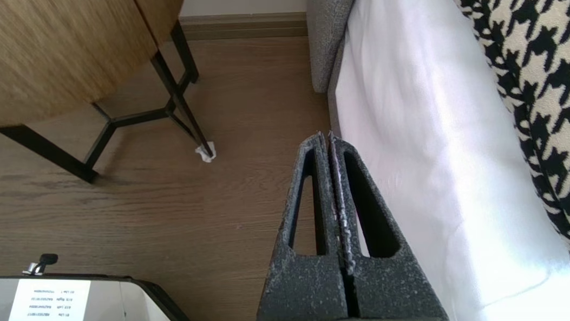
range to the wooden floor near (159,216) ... 853 millimetres
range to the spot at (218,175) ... 879 millimetres
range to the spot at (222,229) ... 835 millimetres
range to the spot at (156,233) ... 840 millimetres
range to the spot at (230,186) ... 867 millimetres
